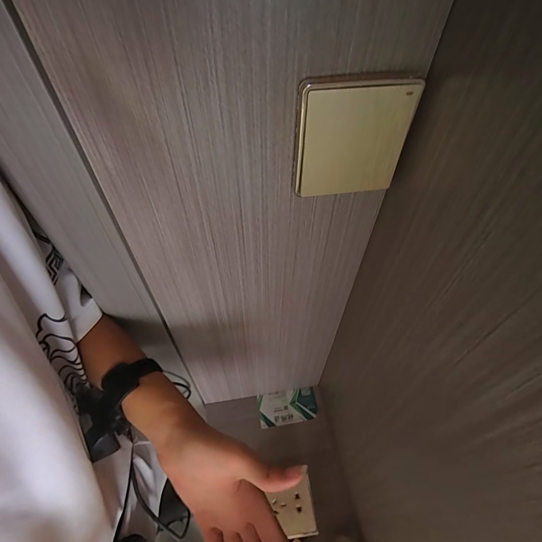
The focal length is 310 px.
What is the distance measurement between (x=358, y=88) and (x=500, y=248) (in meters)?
0.13

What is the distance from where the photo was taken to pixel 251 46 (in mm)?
181

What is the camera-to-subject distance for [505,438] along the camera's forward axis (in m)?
0.18

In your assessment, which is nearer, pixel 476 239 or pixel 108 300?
pixel 476 239

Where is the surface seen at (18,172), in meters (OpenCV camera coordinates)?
(-0.187, -0.073, 0.226)

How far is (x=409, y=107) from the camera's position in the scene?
8.52 inches

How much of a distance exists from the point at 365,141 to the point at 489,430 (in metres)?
0.21

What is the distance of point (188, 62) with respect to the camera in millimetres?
182

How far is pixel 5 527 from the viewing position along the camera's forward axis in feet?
0.72

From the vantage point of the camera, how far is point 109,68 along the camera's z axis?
7.04 inches

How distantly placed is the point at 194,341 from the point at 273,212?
9.38 inches

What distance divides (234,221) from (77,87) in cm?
14.2

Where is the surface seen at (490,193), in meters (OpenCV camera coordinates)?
(0.126, -0.044, 0.176)

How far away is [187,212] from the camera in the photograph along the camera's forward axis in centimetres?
26.3

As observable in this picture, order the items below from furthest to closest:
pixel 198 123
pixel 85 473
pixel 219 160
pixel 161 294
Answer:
pixel 161 294 → pixel 85 473 → pixel 219 160 → pixel 198 123

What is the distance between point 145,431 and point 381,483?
0.34 meters

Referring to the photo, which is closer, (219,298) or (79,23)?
(79,23)

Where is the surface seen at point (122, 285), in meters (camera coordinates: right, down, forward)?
(-0.158, 0.016, 0.327)

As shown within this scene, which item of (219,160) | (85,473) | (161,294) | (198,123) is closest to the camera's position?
(198,123)

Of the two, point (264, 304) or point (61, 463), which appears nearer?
point (61, 463)

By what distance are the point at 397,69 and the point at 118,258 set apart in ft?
0.92

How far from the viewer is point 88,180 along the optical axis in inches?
9.45

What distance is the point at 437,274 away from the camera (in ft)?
0.75
